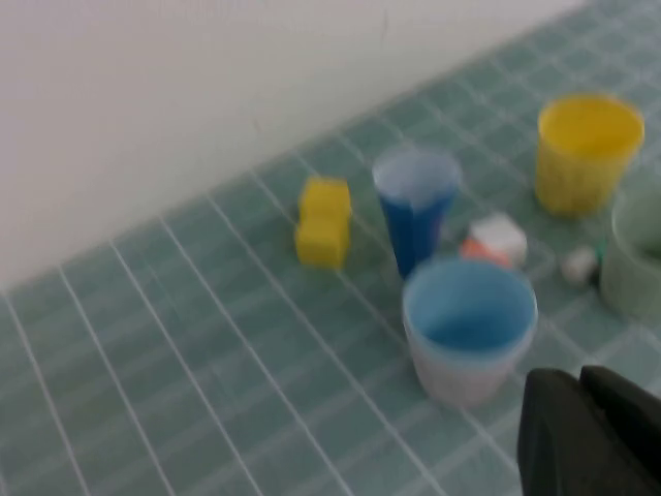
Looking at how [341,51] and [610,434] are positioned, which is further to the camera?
[341,51]

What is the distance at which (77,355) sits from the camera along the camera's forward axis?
510 millimetres

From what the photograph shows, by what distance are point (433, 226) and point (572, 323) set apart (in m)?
0.143

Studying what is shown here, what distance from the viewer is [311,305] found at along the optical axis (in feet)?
1.706

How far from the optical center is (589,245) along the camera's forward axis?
53.5cm

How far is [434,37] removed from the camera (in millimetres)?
652

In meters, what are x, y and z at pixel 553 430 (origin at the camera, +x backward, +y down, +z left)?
(-0.092, 0.026, -0.032)

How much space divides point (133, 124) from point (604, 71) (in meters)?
0.491

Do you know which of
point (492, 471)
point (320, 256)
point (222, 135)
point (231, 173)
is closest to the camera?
point (492, 471)

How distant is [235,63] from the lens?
21.00 inches

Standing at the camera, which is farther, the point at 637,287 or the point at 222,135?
the point at 222,135

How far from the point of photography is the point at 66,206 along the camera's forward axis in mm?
535

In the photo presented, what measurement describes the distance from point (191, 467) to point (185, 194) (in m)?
0.264

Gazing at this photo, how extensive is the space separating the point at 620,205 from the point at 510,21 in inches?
12.93

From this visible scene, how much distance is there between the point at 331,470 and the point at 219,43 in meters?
0.341

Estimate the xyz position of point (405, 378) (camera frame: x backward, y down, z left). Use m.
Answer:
(-0.469, 0.093, -0.054)

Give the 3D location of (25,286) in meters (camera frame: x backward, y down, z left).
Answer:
(-0.561, 0.029, 0.272)

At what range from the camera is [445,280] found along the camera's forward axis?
0.410 metres

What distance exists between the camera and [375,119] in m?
0.663

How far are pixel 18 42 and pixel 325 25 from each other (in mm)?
255

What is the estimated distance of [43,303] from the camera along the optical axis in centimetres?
54.8

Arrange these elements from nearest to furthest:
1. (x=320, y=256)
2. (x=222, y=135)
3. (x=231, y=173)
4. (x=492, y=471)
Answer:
(x=492, y=471) → (x=320, y=256) → (x=222, y=135) → (x=231, y=173)

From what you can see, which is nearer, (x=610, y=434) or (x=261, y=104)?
(x=610, y=434)
